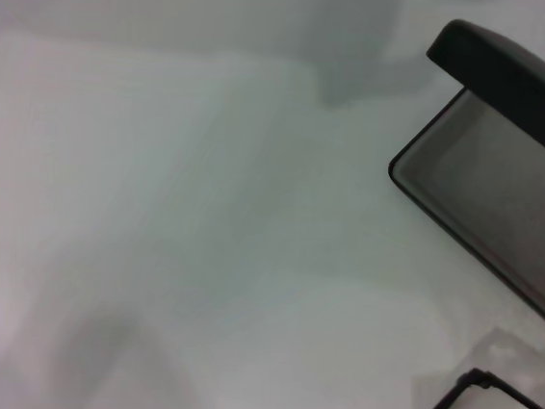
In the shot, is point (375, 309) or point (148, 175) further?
point (148, 175)

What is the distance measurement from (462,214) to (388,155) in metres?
0.05

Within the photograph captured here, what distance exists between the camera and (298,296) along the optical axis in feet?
0.94

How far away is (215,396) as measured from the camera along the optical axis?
0.29 m

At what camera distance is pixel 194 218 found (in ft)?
1.05

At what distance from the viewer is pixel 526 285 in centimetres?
24.7

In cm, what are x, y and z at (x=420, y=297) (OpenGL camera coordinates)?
(6.7, -4.3, -26.4)

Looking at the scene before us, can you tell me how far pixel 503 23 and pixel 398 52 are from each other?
0.05 metres

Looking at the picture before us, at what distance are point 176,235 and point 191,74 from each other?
0.10 metres

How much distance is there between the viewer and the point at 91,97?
37.0cm

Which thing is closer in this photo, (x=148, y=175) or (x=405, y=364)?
(x=405, y=364)

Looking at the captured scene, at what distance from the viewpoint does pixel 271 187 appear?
1.008ft

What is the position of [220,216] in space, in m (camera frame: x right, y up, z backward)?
(-0.028, -0.006, -0.315)

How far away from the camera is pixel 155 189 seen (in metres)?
0.34

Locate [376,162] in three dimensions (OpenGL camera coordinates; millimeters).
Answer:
(52, 21, -288)

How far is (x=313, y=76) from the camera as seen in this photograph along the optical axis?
31.3 cm

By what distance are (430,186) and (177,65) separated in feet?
0.55

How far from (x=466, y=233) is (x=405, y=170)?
42 millimetres

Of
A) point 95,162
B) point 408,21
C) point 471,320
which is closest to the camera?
point 471,320

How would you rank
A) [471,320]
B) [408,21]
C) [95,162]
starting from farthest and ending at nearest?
1. [95,162]
2. [408,21]
3. [471,320]

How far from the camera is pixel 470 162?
26.8 cm

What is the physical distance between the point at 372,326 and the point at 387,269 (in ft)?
0.09

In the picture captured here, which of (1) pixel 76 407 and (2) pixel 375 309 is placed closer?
(2) pixel 375 309
